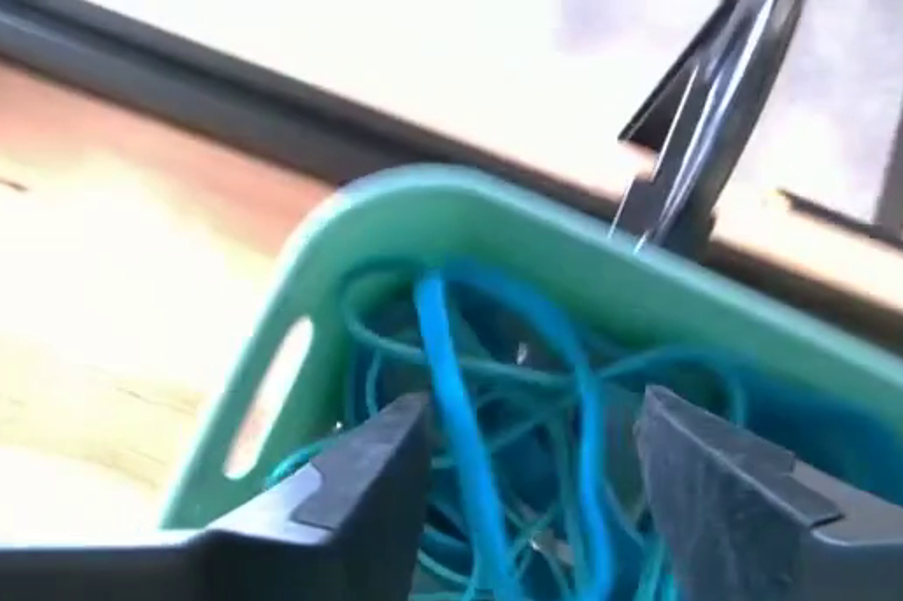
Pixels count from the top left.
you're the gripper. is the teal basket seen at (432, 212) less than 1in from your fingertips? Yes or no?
no
